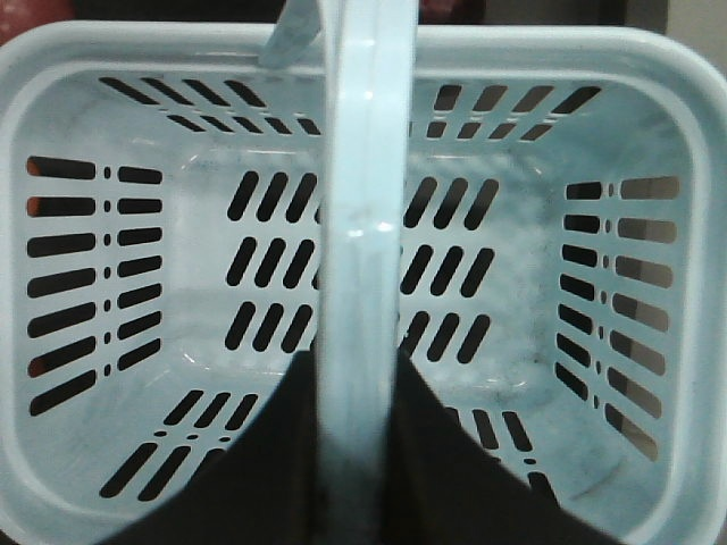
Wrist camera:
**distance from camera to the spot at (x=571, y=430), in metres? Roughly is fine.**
Maybe 0.26m.

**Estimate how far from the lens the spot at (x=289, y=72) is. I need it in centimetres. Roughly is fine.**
Its depth is about 21cm.

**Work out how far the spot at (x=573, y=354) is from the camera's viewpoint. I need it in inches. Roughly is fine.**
Somewhere near 12in.

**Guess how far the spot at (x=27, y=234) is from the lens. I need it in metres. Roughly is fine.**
Depth: 0.23m.

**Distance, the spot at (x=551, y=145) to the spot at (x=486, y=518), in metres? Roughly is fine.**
About 0.25m, straight-line.

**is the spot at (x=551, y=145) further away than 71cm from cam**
No.

